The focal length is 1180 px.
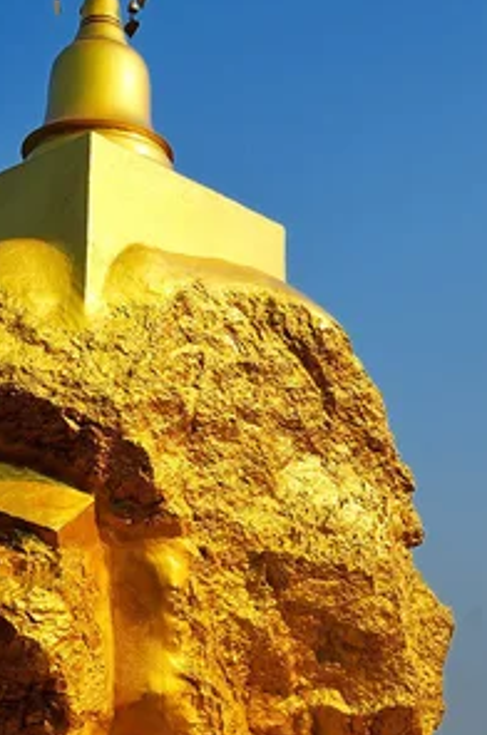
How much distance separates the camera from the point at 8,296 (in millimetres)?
5241

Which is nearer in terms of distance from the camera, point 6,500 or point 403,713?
point 6,500

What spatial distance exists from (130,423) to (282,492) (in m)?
0.92

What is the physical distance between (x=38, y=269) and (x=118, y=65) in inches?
82.5

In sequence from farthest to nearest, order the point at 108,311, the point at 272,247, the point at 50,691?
the point at 272,247, the point at 108,311, the point at 50,691

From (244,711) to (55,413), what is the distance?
1637 mm

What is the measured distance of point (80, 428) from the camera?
497cm

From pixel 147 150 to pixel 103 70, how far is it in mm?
598

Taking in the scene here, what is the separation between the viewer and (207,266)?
5927 millimetres

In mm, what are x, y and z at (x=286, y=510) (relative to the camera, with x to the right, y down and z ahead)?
(204, 673, 5537)

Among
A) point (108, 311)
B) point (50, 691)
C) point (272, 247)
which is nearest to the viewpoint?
point (50, 691)

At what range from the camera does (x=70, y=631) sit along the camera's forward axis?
4613 millimetres

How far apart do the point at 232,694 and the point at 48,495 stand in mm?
1233

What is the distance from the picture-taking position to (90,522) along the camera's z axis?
499 centimetres

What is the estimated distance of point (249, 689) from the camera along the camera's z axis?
5360mm

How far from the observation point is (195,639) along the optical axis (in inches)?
197

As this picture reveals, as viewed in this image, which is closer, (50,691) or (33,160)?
(50,691)

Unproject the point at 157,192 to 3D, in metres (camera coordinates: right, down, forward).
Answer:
(-0.43, -0.88, 5.97)

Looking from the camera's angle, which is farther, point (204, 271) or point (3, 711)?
point (204, 271)

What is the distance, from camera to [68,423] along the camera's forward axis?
4.97m

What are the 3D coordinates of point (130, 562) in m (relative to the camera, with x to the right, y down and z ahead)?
(-0.49, 0.84, 5.02)

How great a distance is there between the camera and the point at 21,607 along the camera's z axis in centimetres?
449

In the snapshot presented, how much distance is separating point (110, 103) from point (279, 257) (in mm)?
1325
